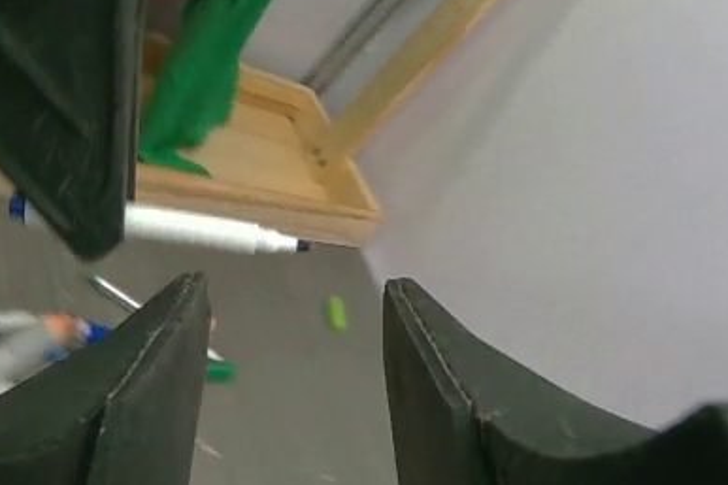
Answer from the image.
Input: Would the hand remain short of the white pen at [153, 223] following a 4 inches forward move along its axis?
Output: Nope.
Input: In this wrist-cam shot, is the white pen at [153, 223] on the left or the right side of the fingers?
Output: Left.
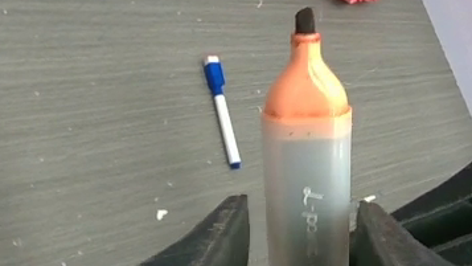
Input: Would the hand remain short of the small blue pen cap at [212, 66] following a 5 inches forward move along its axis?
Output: Yep.
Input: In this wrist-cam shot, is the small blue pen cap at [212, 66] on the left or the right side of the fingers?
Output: Left.
